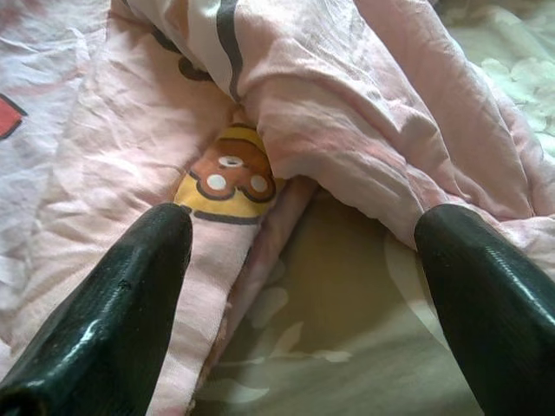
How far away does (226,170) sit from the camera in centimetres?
18.3

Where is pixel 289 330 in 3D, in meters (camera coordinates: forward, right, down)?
(0.191, 0.005, 0.066)

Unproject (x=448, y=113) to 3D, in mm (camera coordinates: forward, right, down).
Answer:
(204, 98, -55)

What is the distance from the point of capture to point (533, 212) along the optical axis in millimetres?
193

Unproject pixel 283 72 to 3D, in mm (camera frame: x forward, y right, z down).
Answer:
(157, 1, -60)

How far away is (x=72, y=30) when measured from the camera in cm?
32.1

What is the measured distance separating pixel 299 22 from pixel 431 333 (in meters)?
0.173

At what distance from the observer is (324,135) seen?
0.157m

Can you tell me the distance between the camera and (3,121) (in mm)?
261

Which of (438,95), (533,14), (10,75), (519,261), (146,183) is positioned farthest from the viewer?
(533,14)

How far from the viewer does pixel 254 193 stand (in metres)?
0.183

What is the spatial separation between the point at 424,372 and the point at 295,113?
0.145m

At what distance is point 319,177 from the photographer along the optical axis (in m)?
0.164

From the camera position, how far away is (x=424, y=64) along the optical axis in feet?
0.686

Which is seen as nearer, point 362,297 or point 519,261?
point 519,261

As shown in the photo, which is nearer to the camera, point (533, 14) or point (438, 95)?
point (438, 95)

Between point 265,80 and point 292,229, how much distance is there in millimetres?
85

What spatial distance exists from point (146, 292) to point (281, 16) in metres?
0.152

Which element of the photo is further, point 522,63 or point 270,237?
point 522,63

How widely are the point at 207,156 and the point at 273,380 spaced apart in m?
0.123

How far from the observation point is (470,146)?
201mm

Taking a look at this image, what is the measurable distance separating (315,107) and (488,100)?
0.364ft

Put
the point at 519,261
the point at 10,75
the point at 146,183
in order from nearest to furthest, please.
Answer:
the point at 519,261 → the point at 146,183 → the point at 10,75
